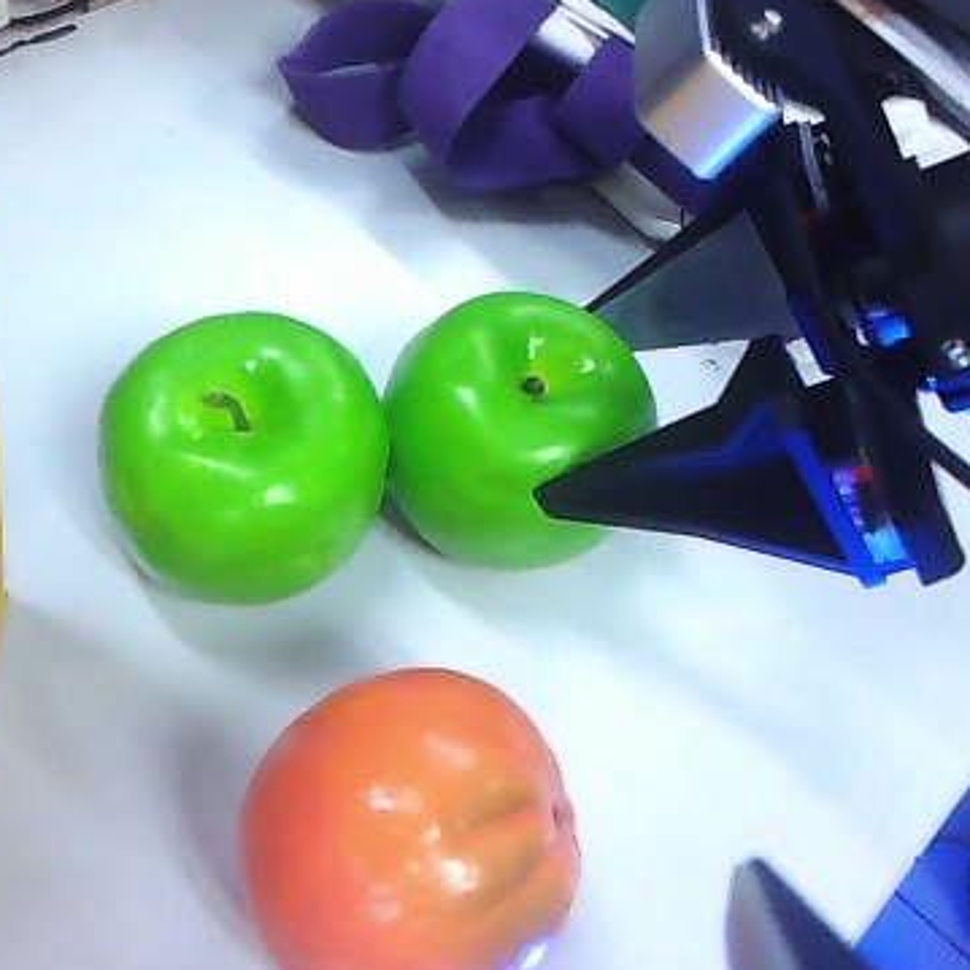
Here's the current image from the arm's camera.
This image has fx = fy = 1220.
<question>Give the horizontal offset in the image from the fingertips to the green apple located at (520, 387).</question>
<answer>4.8 cm right</answer>
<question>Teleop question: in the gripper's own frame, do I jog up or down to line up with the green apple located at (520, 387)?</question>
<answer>down</answer>
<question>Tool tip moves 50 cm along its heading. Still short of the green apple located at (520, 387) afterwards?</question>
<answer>no</answer>
